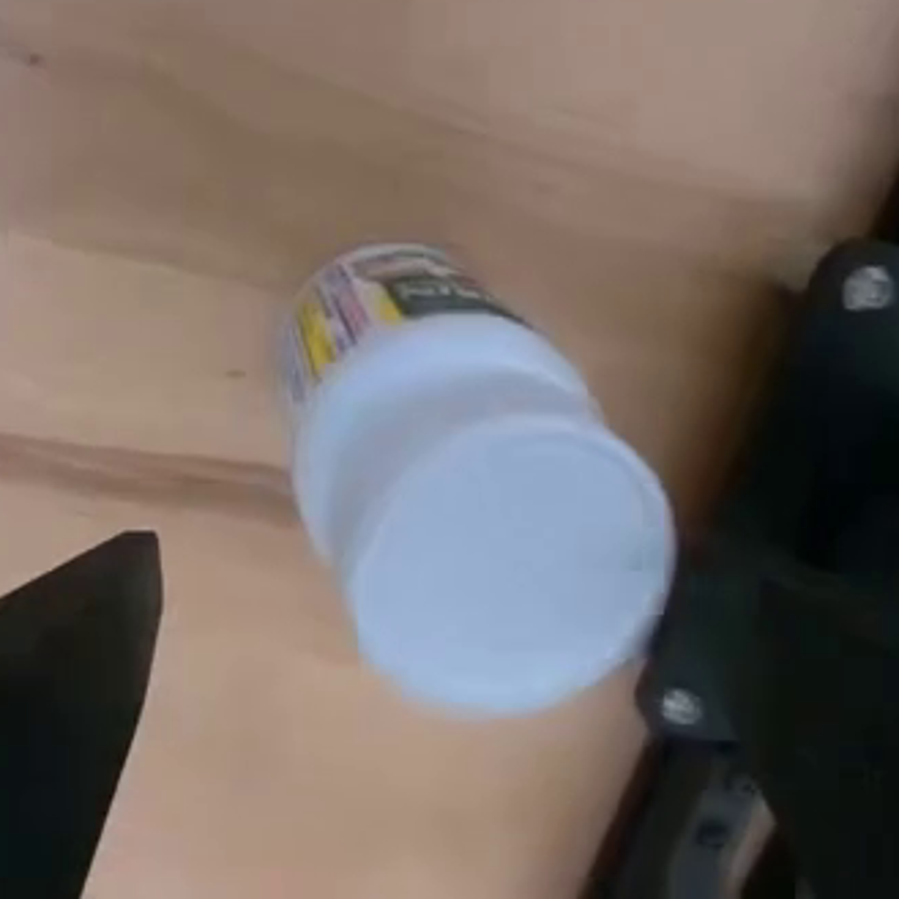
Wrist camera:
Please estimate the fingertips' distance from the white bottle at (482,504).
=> 0.9 cm
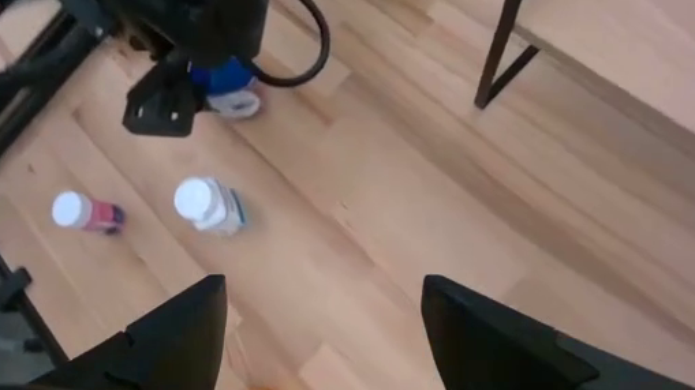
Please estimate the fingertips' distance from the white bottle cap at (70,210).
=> 43.3 cm
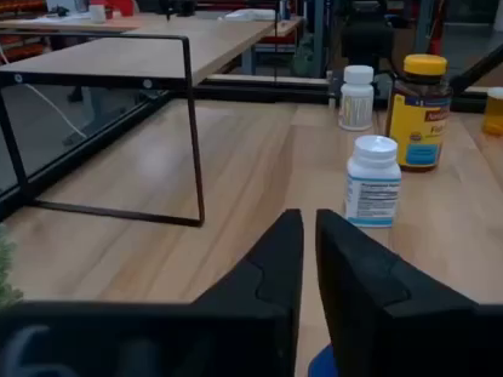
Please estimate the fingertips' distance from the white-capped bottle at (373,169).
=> 26.3 cm
